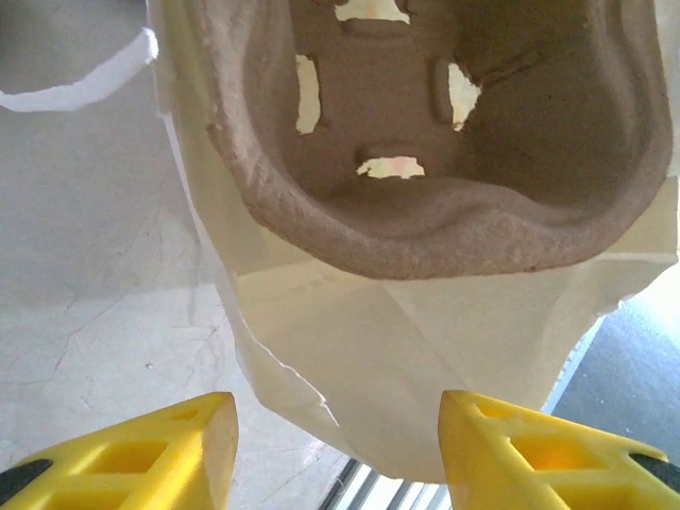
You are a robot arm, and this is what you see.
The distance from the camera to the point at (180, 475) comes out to 6.2cm.
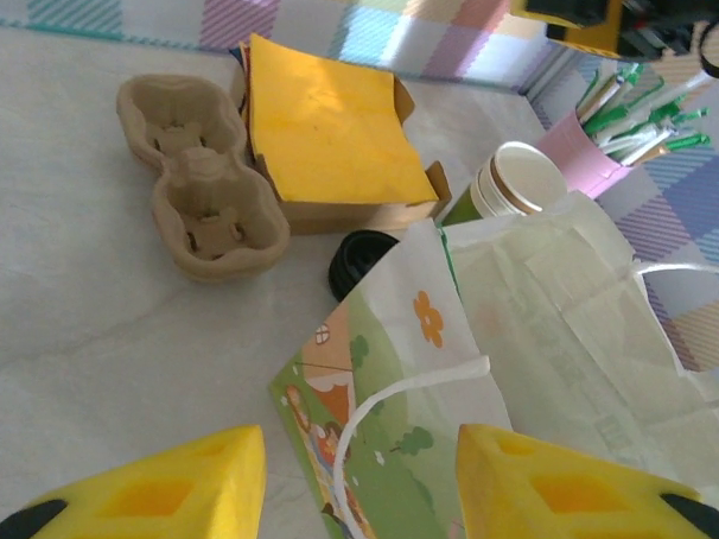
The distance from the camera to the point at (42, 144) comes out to 42.4cm.
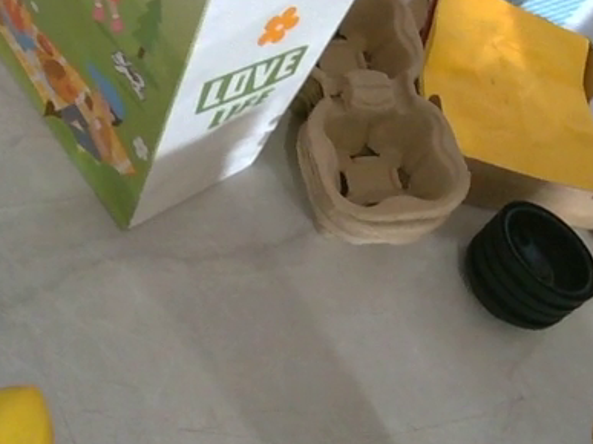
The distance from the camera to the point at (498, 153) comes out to 50.1cm.
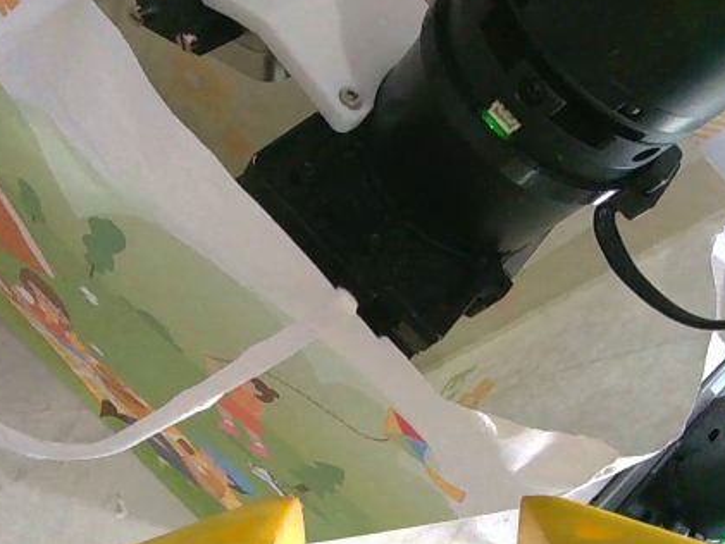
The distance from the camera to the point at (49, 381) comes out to 34.0cm.
